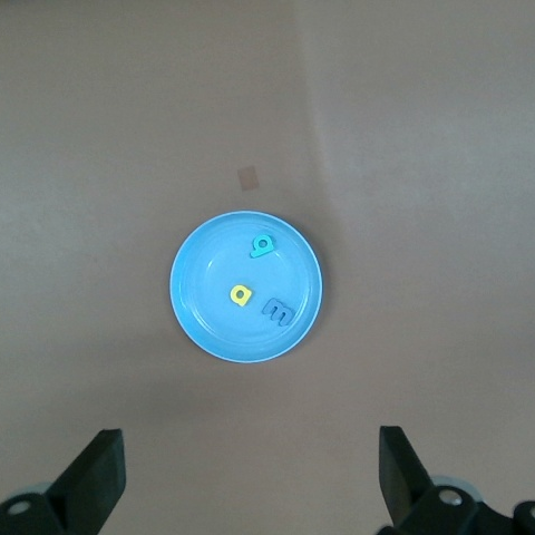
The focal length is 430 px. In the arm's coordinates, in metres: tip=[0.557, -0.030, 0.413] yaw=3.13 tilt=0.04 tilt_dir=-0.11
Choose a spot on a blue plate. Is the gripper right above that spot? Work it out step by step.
Blue plate: pixel (202, 273)
Where the gripper would land: (285, 292)
Error right in the image ≈ -0.108 m
Error up in the image ≈ 0.028 m
Image right, in the arm's axes = (cos(yaw), sin(yaw)) = (cos(3.13), sin(3.13)) = (-1.000, 0.012)
Image up, in the arm's axes = (-sin(yaw), cos(yaw)) = (-0.012, -1.000)
Move = error right * image right + error up * image up = -0.108 * (-1.000, 0.012) + 0.028 * (-0.012, -1.000) = (0.108, -0.029) m
New position = tip + move = (0.557, -0.030) + (0.108, -0.029) = (0.665, -0.059) m
Distance to move = sqrt(0.108^2 + (-0.029)^2) = 0.112 m
Lined up (within 0.02 m)? 0.112 >= 0.02, so no
